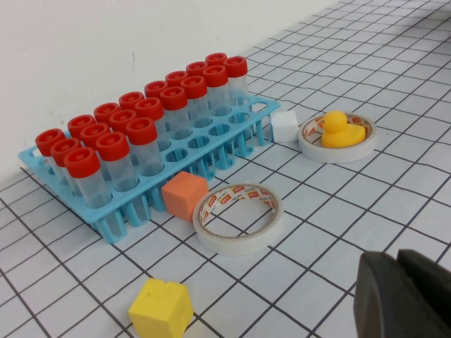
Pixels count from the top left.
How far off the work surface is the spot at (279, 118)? 2.8cm
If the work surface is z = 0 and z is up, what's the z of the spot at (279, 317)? 0.0cm
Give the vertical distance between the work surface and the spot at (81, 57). 11.1cm
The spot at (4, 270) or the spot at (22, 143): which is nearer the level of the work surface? the spot at (4, 270)
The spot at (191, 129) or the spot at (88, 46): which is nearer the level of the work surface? the spot at (191, 129)
